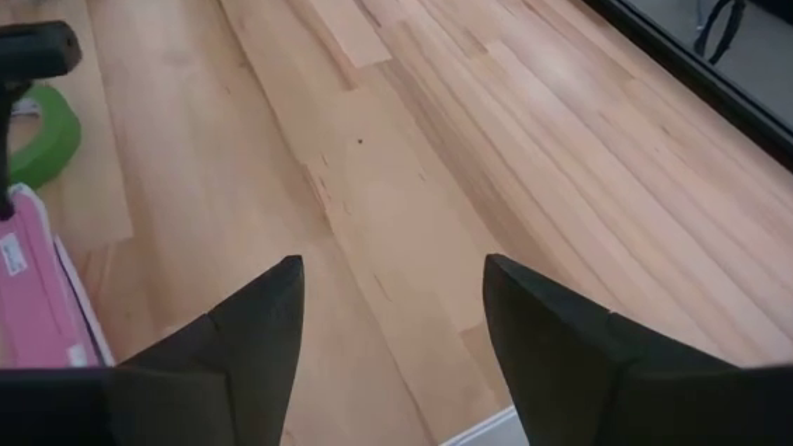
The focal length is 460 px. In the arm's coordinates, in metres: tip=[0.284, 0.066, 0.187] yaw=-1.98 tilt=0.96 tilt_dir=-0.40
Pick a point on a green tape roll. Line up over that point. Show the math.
Green tape roll: pixel (40, 159)
Where the gripper would land: (374, 415)
Offset right in the image ≈ -0.261 m
Offset up in the image ≈ 0.178 m
Image right, in the arm's axes = (cos(yaw), sin(yaw)) = (cos(-1.98), sin(-1.98)) = (-0.398, -0.917)
Image up, in the arm's axes = (-sin(yaw), cos(yaw)) = (0.917, -0.398)
Move = offset right × image right + offset up × image up = -0.261 × (-0.398, -0.917) + 0.178 × (0.917, -0.398) = (0.267, 0.168) m
New position = tip + move = (0.284, 0.066) + (0.267, 0.168) = (0.551, 0.234) m
Length of the move = √(0.267² + 0.168²) = 0.315 m
Lined up before the move (within 0.02 m)? 0.315 ≥ 0.02, so no
